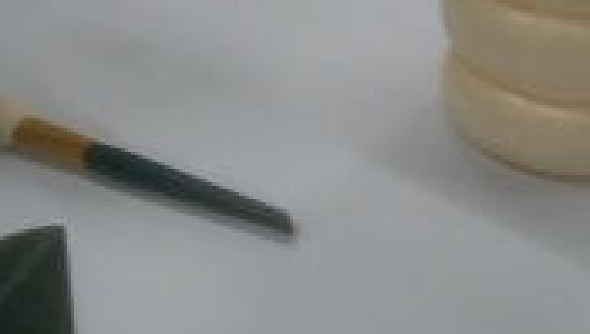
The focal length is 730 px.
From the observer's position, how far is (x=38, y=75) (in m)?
0.379

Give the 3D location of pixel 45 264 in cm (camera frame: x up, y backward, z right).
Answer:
(-1.2, -8.7, -3.0)

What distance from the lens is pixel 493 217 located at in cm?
25.9

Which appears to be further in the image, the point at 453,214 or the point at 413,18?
the point at 413,18

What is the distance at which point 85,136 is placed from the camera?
31.2 cm

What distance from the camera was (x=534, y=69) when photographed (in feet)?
0.791

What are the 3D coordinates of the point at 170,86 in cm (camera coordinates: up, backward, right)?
(3.8, -35.6, -6.0)

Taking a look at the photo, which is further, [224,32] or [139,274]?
[224,32]

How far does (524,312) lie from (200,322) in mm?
103

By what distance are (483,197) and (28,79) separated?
24.1cm

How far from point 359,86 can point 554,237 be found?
0.121 metres

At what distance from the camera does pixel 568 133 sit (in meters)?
0.249

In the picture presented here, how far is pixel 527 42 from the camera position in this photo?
23.8 cm

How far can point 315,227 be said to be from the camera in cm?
26.7

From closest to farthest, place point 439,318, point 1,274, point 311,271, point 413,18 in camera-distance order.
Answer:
point 1,274, point 439,318, point 311,271, point 413,18

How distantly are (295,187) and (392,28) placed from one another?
12.2 cm

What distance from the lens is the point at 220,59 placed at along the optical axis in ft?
1.214

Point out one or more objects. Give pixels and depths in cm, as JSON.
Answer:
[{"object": "makeup brush", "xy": [123, 170], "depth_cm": 29.8}]
